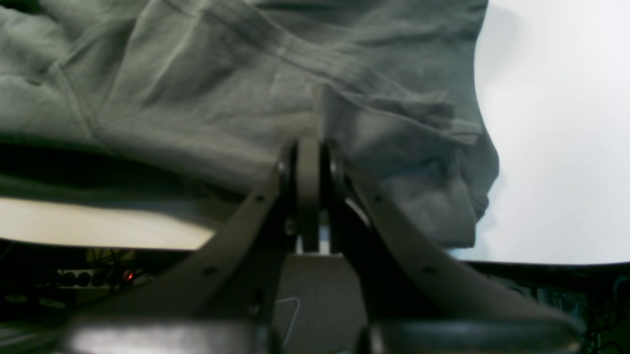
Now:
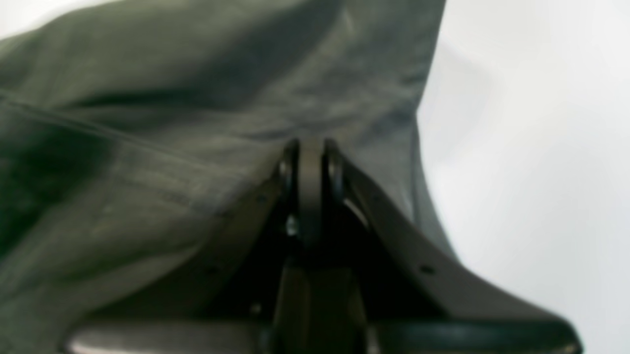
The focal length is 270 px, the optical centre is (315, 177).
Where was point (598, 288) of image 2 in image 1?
[592, 166]
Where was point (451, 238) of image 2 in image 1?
[486, 128]
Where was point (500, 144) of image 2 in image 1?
[518, 67]
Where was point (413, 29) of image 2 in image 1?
out of view
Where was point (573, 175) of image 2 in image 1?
[571, 89]
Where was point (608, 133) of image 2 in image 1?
[596, 62]
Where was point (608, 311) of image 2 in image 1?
[600, 181]
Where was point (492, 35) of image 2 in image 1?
out of view
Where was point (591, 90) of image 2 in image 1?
[583, 31]
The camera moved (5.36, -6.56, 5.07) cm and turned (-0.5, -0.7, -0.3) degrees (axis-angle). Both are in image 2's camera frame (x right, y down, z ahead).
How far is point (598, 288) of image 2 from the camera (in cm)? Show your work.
Same point in image 1: (592, 166)
Lens distortion: too large to triangulate
Estimated depth: about 13.5 cm
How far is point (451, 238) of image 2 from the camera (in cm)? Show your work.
Same point in image 1: (486, 128)
Lens distortion: small
Without the rotation = (486, 128) rotated by (0.5, 0.7, 0.3) degrees = (491, 126)
Parallax in y = 126 - 238 = -112 px
Pixels from centre = 126 - 177 = -51 px
Depth = (focal length * move down - pixels from centre * move ahead) / parallax = (270 * (-6.56) - (-51) * 5.07) / (-112) = (-1771.2 - (-258.57)) / (-112) = -1512.63 / (-112) = 13.5 cm
